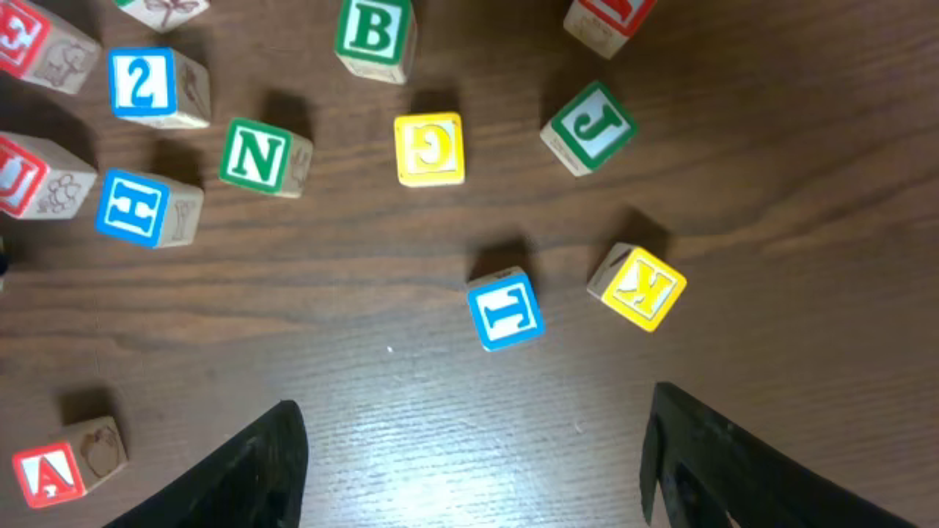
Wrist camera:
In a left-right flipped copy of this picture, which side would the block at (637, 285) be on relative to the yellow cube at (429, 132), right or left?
left

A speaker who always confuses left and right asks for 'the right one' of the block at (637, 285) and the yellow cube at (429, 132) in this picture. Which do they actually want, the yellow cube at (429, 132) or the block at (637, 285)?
the yellow cube

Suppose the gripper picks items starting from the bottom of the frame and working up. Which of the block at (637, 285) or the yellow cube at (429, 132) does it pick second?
the yellow cube

